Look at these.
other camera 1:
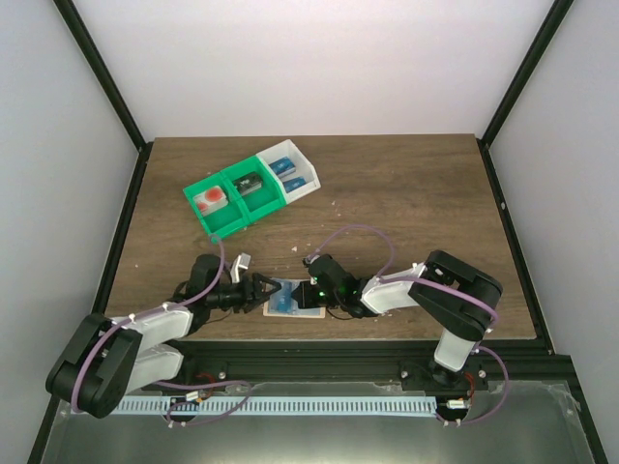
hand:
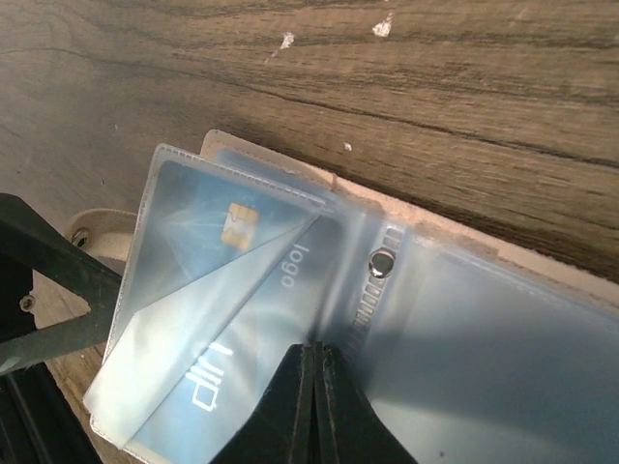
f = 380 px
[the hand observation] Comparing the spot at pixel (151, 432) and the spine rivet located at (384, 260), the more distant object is the spot at pixel (151, 432).
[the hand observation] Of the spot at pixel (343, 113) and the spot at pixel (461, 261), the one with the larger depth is the spot at pixel (343, 113).
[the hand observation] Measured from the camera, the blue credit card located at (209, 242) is 108 millimetres away.
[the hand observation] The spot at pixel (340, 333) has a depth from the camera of 92 millimetres.
